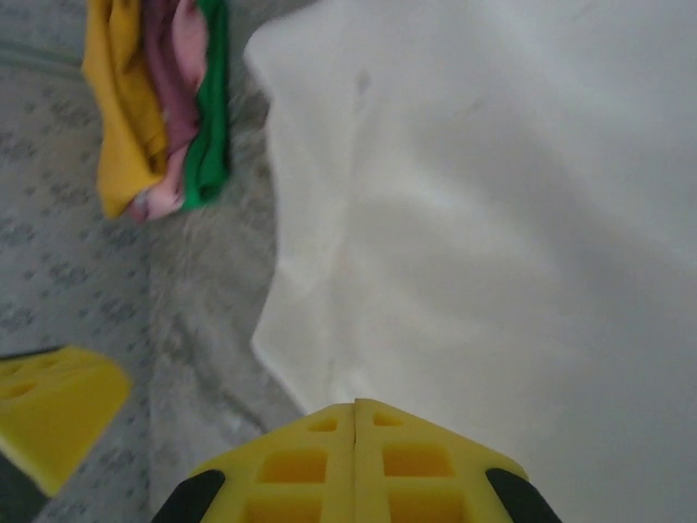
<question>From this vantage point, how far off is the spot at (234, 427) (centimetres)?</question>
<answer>About 37.3cm</answer>
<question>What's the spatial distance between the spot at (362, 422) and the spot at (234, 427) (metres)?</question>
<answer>About 0.332m</answer>
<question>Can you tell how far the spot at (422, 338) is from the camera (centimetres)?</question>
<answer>About 20.1cm</answer>
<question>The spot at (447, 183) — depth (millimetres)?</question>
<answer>About 191mm</answer>
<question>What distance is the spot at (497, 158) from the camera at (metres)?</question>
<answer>About 0.170m</answer>
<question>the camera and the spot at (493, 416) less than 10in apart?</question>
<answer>Yep</answer>
